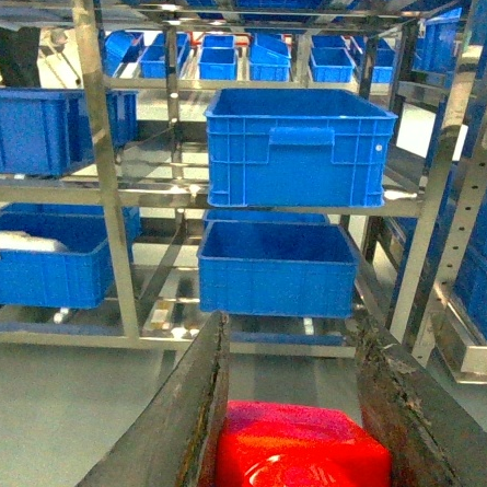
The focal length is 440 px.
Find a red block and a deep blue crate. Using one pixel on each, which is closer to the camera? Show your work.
Red block: pixel (274, 445), depth ≈ 7.5 cm
Deep blue crate: pixel (261, 268), depth ≈ 113.0 cm
Compare the depths: 7.5 < 113.0
Answer: red block
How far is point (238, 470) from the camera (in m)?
0.062
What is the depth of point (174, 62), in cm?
142.9
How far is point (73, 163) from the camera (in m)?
0.989
